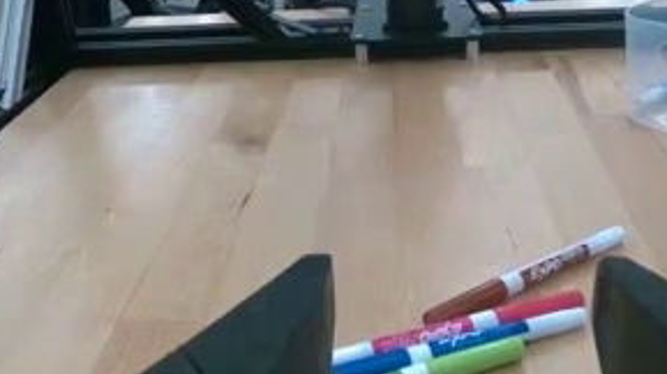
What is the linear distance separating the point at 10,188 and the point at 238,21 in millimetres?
311

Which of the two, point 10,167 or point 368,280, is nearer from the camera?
point 368,280

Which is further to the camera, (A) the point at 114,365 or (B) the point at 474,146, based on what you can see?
(B) the point at 474,146

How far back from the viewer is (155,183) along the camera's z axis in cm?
54.1

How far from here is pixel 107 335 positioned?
388 millimetres

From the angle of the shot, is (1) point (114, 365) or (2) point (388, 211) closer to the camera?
(1) point (114, 365)

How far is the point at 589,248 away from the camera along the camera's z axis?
40.2 centimetres

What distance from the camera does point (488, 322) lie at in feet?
1.146

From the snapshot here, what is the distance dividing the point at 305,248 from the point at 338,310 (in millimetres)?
68

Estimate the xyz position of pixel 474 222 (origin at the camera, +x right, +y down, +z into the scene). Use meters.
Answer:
(0.087, 0.022, 0.453)

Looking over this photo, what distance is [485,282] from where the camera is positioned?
0.397m

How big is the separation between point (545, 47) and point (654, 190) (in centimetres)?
31.0

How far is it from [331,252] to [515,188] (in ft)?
0.449

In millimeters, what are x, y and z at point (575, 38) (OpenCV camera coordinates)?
(246, -151, 738)

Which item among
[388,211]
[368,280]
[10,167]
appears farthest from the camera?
[10,167]

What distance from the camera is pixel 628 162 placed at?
1.666ft

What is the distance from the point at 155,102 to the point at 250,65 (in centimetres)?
11.7

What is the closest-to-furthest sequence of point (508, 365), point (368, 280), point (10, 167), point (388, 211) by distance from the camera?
point (508, 365) → point (368, 280) → point (388, 211) → point (10, 167)

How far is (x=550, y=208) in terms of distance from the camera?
459 mm

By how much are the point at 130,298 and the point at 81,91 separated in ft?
1.246

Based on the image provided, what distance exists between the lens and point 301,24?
0.805m

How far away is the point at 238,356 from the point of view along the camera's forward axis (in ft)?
0.245

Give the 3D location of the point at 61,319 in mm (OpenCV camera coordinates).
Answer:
(-142, 70, 404)
